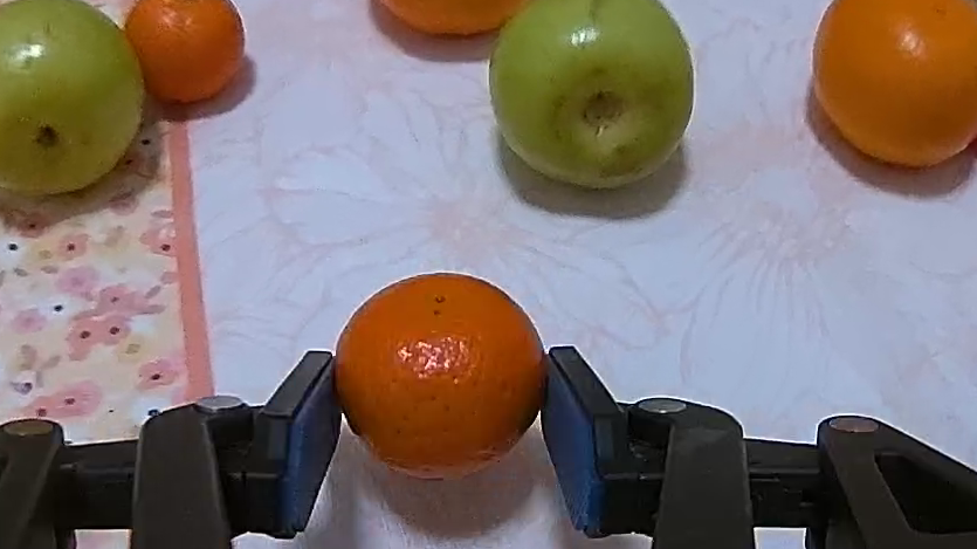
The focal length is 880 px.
To stretch a string straight from the camera to one object, which needs the longer string, the apple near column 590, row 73 or the orange near column 440, row 373?
a: the apple
b: the orange
a
Which piece, right or left, would the orange near column 440, row 373 land in if the picture were sliced top to bottom at a point between the orange near column 440, row 373 and the apple?
a: left
b: right
a
Dragging both straight at the camera, does the apple reach it before the orange near column 440, row 373?
a: no
b: yes
a
Scrolling through this picture from its upper end, which of the orange near column 440, row 373 or the apple do you come across first?
a: the orange
b: the apple
b
If this picture were rotated 90 degrees clockwise, which of the apple or the orange near column 440, row 373 would be further left?
a: the orange
b: the apple
a
